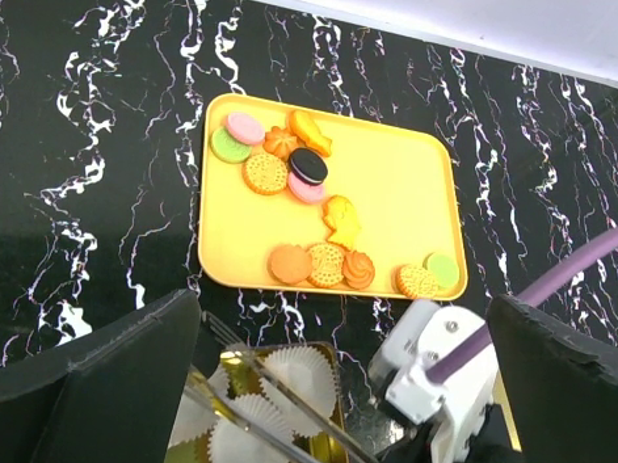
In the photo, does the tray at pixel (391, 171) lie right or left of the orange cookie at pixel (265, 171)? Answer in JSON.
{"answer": "right"}
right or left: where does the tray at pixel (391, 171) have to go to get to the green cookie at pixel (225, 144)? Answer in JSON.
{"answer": "left"}
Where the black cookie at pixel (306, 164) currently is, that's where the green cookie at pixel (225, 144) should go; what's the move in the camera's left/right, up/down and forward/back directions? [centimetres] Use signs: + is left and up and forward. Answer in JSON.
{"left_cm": -8.4, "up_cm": -1.8, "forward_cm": 1.7}
